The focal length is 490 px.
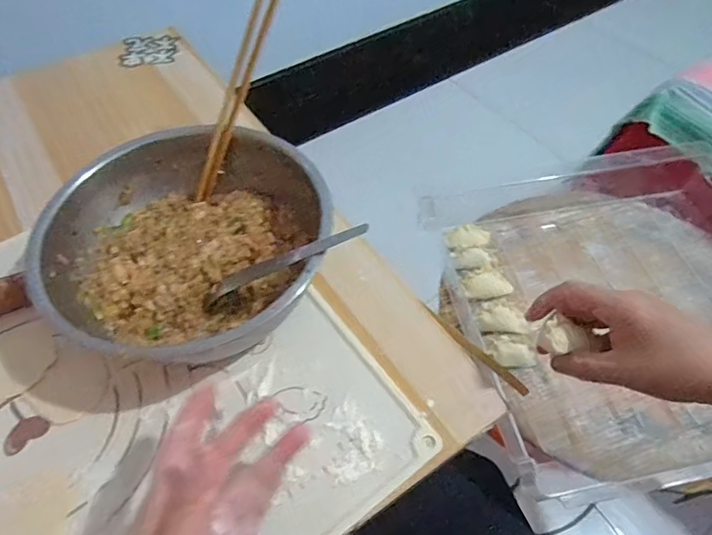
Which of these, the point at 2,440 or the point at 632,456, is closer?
the point at 2,440

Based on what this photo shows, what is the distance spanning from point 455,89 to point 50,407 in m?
1.405

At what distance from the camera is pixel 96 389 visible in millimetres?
390

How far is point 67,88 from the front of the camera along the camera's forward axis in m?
0.622

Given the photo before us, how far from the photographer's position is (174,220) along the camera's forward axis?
44.7 cm

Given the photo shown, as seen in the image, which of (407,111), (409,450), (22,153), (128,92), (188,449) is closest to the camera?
(188,449)

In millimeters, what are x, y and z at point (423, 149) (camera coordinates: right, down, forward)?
(217, -379, 1586)

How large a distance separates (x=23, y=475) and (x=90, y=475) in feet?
0.157

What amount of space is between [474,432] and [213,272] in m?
0.249

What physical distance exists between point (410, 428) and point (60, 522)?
250mm

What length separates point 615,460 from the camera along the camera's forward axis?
1.451ft

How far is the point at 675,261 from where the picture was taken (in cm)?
56.2

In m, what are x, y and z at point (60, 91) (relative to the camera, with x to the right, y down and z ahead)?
(-0.372, -0.221, 0.621)

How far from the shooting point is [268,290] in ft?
1.425

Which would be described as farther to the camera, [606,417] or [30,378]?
[606,417]

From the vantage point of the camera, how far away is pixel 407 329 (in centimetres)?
42.2

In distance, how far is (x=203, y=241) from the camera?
432mm

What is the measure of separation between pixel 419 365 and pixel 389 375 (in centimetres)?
2.7

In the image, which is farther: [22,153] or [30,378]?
[22,153]

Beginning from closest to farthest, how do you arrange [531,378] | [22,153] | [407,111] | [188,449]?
[188,449], [531,378], [22,153], [407,111]

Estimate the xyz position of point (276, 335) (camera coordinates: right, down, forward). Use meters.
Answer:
(-0.068, 0.058, 0.421)

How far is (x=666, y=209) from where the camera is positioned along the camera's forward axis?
0.621 metres

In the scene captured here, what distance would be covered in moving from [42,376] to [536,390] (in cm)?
43.6
